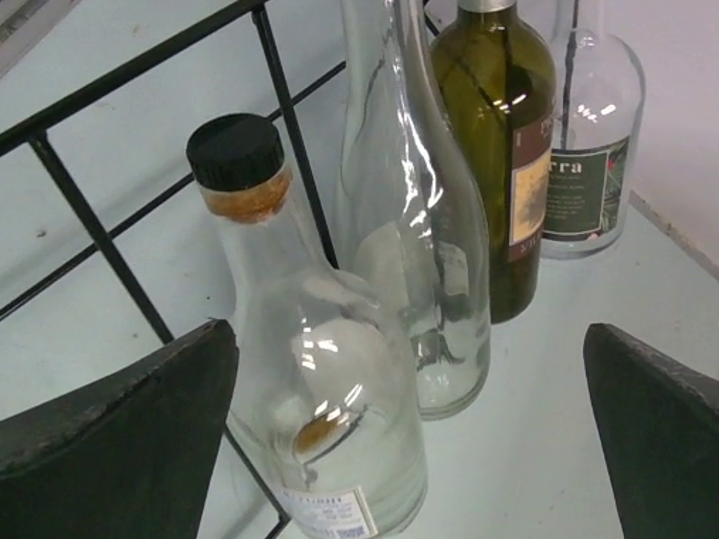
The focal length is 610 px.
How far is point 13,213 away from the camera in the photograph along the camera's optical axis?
1.164ft

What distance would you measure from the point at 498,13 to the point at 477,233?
10.6cm

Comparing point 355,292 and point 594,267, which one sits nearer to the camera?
point 355,292

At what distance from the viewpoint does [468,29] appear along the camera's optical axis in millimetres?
298

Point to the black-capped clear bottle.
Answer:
(308, 375)

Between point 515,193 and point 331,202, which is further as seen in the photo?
point 331,202

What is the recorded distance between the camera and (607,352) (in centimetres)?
12.8

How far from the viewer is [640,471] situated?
0.109m

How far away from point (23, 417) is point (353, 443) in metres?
0.195

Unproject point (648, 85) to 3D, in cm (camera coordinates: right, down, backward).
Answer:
(24.3, -15.4, -48.8)

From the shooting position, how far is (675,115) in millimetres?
501

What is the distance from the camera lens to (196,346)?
130 mm

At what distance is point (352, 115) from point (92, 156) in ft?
0.640

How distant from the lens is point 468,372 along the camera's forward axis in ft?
1.253

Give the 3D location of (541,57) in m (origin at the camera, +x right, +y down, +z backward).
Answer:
(0.093, -0.108, -0.303)

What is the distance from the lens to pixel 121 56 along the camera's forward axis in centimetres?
39.9

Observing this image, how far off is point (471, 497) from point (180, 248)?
0.265 metres

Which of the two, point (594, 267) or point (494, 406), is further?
point (594, 267)
